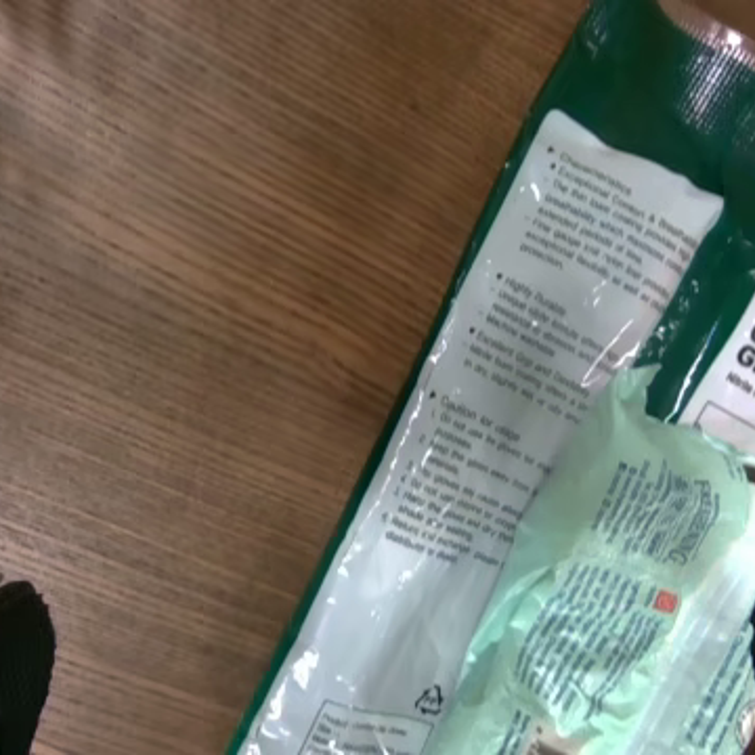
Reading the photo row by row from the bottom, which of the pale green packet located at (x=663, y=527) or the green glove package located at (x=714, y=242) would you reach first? the pale green packet
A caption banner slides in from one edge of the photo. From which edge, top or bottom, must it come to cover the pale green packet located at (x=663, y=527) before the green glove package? bottom
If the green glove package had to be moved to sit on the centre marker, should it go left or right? left
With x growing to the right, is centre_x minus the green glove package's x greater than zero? no
